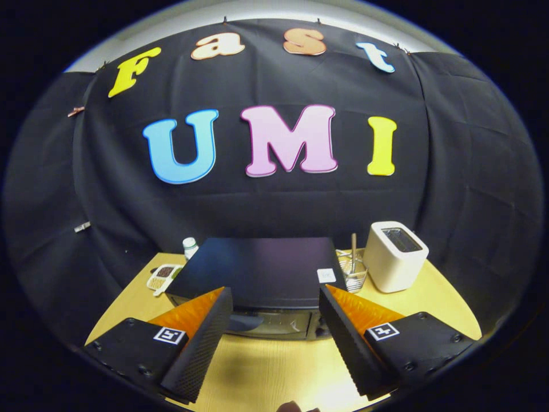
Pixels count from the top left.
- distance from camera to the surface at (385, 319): 8cm
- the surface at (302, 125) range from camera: 70cm
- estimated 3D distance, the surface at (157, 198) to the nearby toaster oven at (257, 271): 69cm
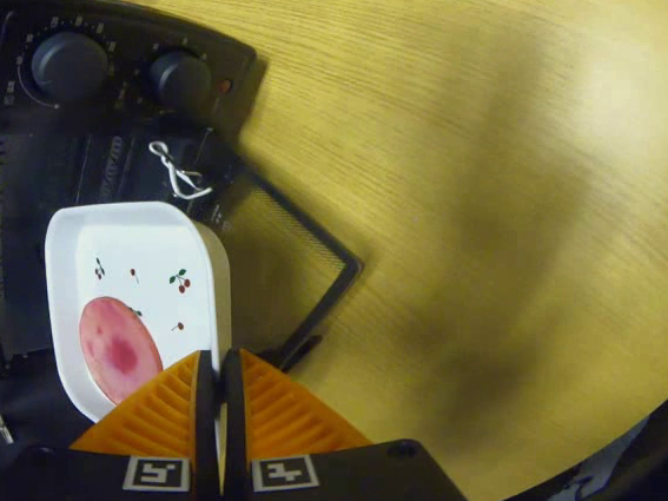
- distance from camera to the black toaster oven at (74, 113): 15cm
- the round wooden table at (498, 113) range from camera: 18cm
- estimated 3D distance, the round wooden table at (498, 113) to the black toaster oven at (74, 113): 22cm
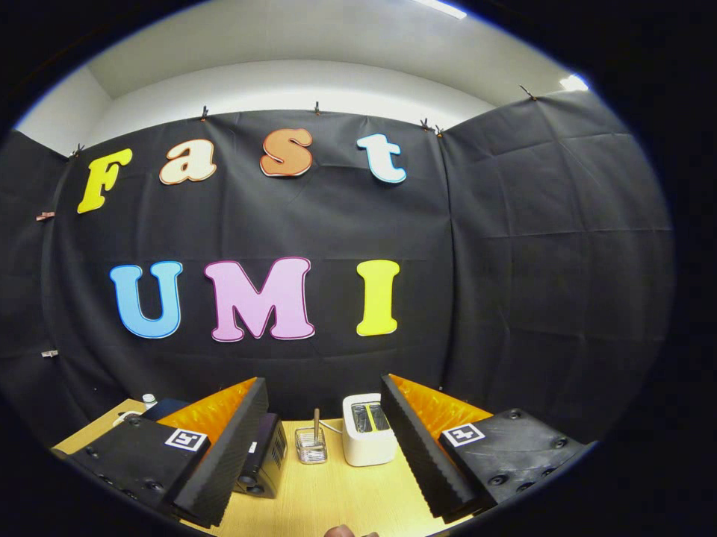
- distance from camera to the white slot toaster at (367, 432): 42cm
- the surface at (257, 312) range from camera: 75cm
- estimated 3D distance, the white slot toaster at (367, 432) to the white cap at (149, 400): 63cm
